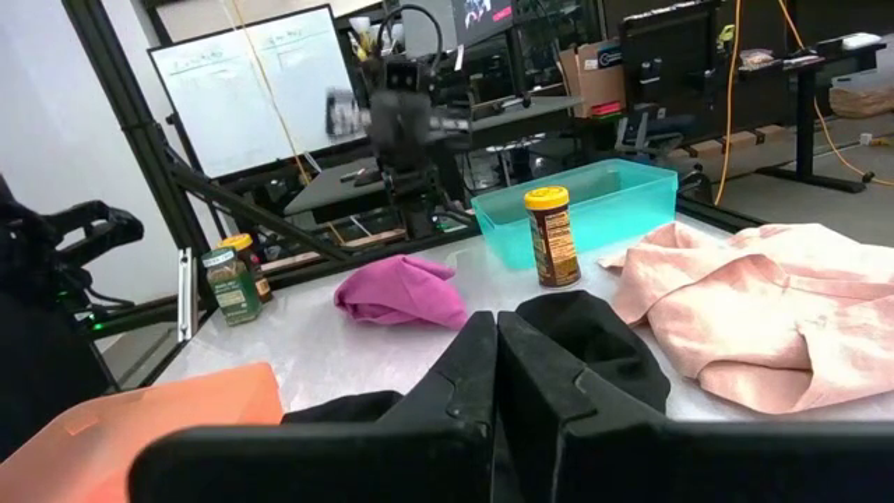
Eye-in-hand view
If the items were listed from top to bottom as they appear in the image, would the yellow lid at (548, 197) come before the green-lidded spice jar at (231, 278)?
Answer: Yes
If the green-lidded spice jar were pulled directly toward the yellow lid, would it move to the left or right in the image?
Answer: Right
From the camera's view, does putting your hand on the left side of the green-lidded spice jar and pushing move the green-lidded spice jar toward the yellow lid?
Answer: Yes
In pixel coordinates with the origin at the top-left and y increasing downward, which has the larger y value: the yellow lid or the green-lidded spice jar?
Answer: The green-lidded spice jar
